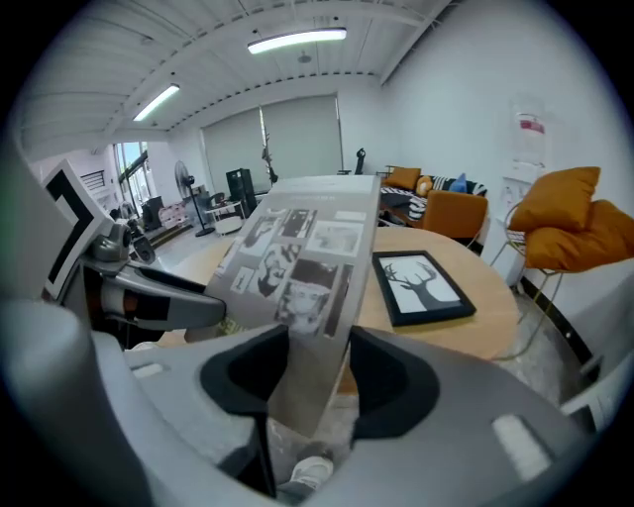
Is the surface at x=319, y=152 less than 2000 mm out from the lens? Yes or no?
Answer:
no
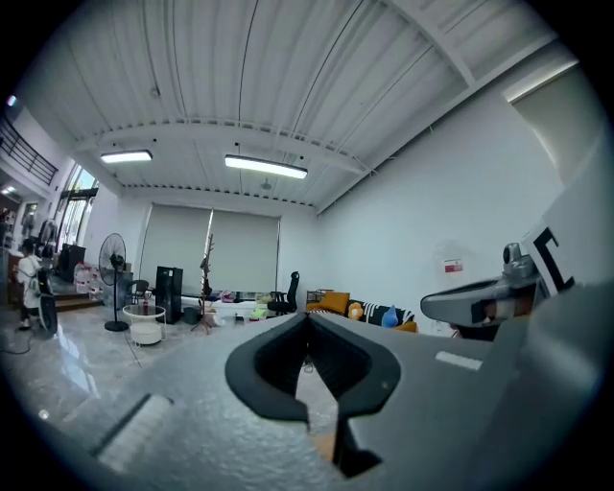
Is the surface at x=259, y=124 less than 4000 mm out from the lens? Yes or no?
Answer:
yes
